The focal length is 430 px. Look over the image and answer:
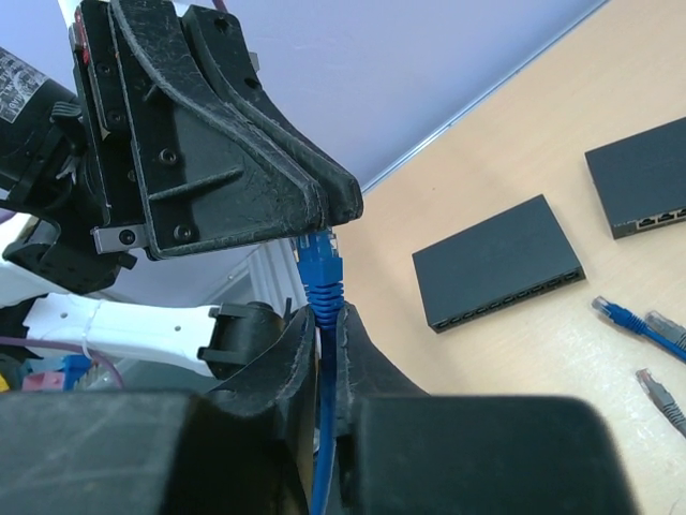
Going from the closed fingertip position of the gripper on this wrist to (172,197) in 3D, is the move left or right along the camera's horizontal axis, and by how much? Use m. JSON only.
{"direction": "left", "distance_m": 0.061}

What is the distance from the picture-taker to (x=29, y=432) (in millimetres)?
33

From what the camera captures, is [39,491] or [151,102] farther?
[151,102]

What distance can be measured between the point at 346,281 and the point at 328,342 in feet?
1.556

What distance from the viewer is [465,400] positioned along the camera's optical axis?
1.35 inches

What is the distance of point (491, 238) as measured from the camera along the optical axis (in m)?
0.454

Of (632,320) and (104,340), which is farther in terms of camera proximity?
(104,340)

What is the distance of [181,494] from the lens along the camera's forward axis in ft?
0.098

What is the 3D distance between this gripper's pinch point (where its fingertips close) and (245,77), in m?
0.097

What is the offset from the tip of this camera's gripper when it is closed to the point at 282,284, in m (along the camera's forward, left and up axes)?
(0.504, 0.091, -0.018)

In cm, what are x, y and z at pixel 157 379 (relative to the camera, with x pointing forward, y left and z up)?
(67.4, 30.1, -19.0)

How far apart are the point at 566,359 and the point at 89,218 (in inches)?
15.29

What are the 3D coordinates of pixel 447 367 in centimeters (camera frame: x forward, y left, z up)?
(43.4, -10.5, -10.9)

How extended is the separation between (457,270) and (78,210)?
351 millimetres

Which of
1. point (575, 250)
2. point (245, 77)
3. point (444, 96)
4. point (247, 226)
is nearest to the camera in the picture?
point (247, 226)

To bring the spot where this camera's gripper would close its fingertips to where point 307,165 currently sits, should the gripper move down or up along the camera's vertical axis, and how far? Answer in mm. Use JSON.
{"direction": "up", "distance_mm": 48}

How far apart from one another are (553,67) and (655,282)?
0.346 m

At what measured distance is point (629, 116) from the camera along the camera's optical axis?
0.462 m

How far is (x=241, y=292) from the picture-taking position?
0.725 metres

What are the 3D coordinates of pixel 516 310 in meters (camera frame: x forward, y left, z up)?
(0.423, -0.171, -0.050)

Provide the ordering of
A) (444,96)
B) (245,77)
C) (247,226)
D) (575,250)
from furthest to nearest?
1. (444,96)
2. (575,250)
3. (245,77)
4. (247,226)

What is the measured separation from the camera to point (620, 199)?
1.294 feet

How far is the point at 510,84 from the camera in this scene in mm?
597

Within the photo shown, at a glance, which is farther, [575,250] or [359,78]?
[359,78]

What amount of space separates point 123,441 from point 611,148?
504mm

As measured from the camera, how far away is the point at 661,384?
1.067 feet

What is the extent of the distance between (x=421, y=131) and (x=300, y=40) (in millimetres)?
240
